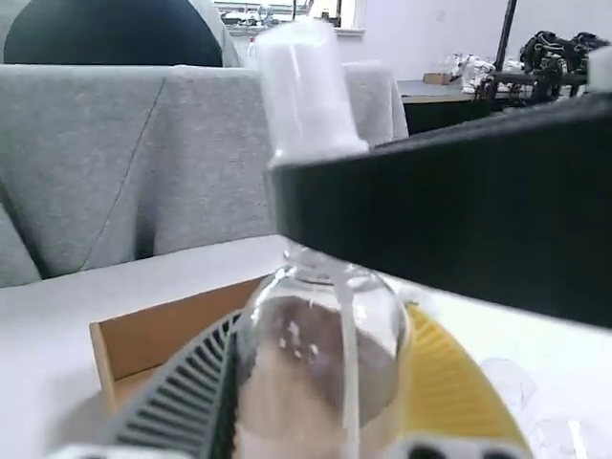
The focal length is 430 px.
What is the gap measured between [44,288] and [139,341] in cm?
17.1

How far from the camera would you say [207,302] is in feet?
1.04

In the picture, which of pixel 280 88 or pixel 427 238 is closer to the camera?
pixel 427 238

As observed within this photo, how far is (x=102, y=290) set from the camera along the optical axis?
15.99 inches

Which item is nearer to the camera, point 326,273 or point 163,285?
point 326,273

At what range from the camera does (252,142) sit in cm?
44.4

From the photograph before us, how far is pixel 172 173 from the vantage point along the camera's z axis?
426 mm

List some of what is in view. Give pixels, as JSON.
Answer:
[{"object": "clear bottle", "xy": [320, 335]}]

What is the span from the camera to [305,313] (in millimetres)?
98

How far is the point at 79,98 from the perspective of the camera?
0.37 meters

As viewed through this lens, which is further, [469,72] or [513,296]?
[469,72]

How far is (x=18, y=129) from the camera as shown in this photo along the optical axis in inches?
14.34

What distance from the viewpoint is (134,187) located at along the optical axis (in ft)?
1.38

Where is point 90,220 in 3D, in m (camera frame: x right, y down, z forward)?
(-0.209, -0.010, 0.418)

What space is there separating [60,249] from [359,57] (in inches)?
80.07

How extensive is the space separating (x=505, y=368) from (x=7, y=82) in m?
0.45

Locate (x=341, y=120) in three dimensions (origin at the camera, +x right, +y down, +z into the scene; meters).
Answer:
(0.007, -0.023, 0.091)

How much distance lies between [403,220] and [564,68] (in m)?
2.04
